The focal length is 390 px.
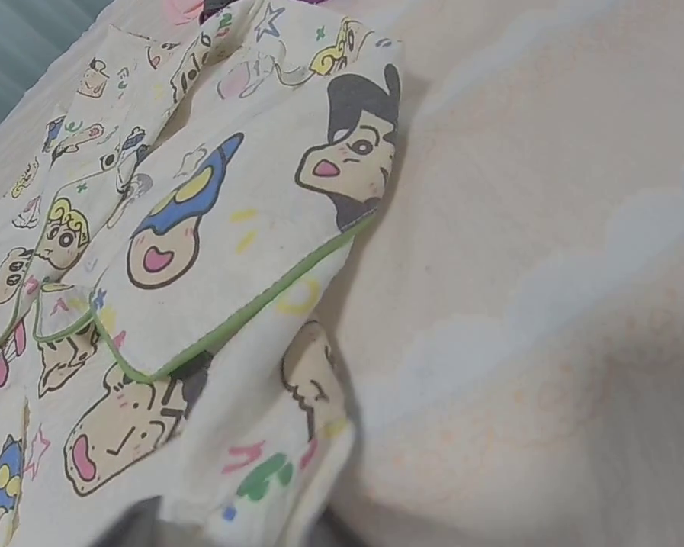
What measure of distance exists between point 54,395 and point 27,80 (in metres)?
1.655

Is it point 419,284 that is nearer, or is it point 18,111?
point 419,284

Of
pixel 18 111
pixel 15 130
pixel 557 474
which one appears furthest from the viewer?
pixel 18 111

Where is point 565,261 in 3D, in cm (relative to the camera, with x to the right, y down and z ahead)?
(5.3, -0.3, 9.2)

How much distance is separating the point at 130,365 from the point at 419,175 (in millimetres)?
101

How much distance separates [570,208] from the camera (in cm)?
9.8

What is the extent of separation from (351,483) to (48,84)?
994mm

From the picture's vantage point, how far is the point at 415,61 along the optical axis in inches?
5.94

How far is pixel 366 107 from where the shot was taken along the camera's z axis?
4.67 inches

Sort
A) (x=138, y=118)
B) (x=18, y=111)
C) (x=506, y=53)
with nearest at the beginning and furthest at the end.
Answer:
(x=506, y=53) → (x=138, y=118) → (x=18, y=111)

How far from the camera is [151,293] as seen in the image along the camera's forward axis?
0.336ft

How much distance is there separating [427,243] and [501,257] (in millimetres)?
19

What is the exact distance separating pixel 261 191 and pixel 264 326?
39mm

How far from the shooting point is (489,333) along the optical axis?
0.297 ft

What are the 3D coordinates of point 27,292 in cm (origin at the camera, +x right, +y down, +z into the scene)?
(-16.8, 0.9, 16.8)

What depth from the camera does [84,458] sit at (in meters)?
0.096

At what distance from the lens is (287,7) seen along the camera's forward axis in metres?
0.185

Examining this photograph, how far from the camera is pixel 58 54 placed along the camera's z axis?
111.4 centimetres

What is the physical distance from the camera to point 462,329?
94 millimetres

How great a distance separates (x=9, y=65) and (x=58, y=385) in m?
1.655

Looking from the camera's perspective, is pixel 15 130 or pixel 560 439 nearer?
pixel 560 439

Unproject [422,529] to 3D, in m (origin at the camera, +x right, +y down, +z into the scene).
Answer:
(0.019, 0.050, 0.073)

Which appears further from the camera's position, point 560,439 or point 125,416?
point 125,416
